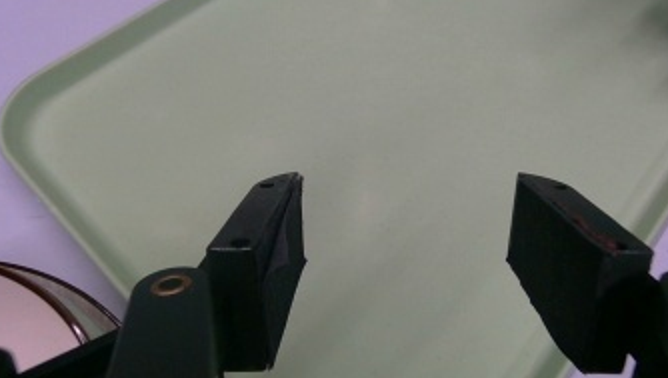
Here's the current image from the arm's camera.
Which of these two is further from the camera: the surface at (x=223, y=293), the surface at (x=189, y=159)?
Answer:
The surface at (x=189, y=159)
